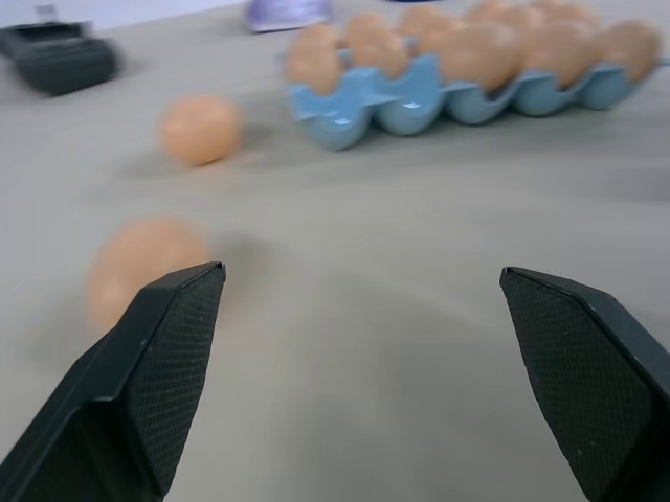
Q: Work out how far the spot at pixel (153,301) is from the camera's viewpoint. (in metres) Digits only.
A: 0.072
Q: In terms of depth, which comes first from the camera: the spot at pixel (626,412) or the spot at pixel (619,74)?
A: spot at pixel (626,412)
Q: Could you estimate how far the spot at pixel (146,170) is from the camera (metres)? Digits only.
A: 0.276
